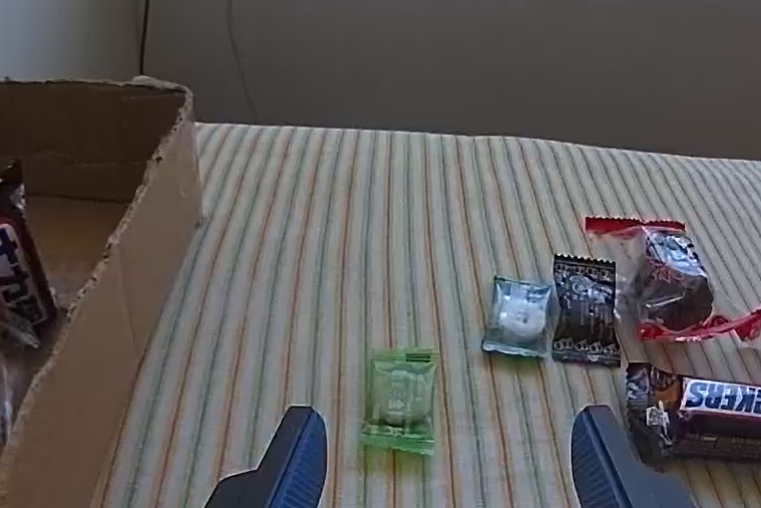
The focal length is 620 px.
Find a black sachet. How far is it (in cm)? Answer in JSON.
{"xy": [586, 310], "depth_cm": 24.6}
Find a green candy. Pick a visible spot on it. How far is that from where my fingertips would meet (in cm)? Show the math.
Where the fingertips would meet: pixel (448, 423), depth ≈ 13.1 cm
Green candy: pixel (400, 401), depth ≈ 20.6 cm
Ahead = object depth - fingertip depth = 20.6 - 13.1 = 7.5 cm
Right of the fingertips ≈ -1.6 cm
Down from the fingertips ≈ 1.2 cm
Total distance = sqrt(ahead^2 + right^2 + down^2) = sqrt(7.5^2 + (-1.6)^2 + 1.2^2) = 7.8 cm
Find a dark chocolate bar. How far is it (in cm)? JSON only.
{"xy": [4, 263], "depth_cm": 16.2}
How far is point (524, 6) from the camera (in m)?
0.622
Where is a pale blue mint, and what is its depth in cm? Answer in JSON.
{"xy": [517, 318], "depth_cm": 24.2}
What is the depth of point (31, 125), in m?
0.245
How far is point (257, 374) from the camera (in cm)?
21.0
